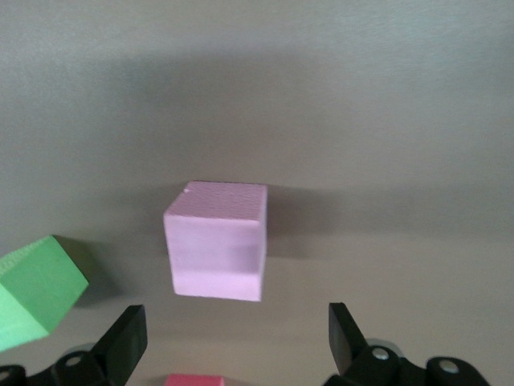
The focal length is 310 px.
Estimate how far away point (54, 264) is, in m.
0.269
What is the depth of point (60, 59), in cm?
21.7
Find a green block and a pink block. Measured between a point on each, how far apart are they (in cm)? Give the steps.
Green block: pixel (42, 283), depth: about 25.3 cm
Pink block: pixel (214, 223), depth: about 18.9 cm
Offset in the image plane: about 16.2 cm
Depth offset = 25.3 - 18.9 = 6.4 cm
Total distance = sqrt(offset in the image plane^2 + depth offset^2) = sqrt(16.2^2 + 6.4^2) = 17.4 cm
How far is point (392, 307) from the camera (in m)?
0.276
